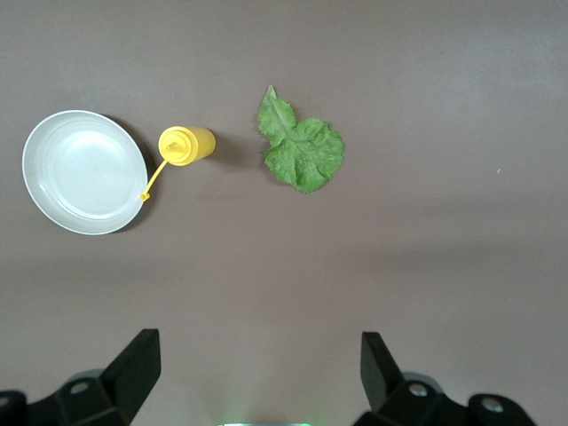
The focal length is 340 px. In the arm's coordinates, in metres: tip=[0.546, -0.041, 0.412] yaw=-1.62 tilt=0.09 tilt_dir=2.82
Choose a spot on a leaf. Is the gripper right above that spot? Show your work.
Leaf: at (304, 154)
Where the gripper would land: (283, 198)
Offset right in the image ≈ 0.035 m
Offset up in the image ≈ 0.072 m
Image right, in the arm's axes = (cos(yaw), sin(yaw)) = (cos(-1.62), sin(-1.62)) = (-0.049, -0.999)
Image up, in the arm's axes = (-sin(yaw), cos(yaw)) = (0.999, -0.049)
Move = offset right * image right + offset up * image up = 0.035 * (-0.049, -0.999) + 0.072 * (0.999, -0.049) = (0.070, -0.038) m
New position = tip + move = (0.546, -0.041) + (0.070, -0.038) = (0.616, -0.079) m
Distance to move = sqrt(0.070^2 + (-0.038)^2) = 0.080 m
Lined up (within 0.02 m)? 0.080 >= 0.02, so no
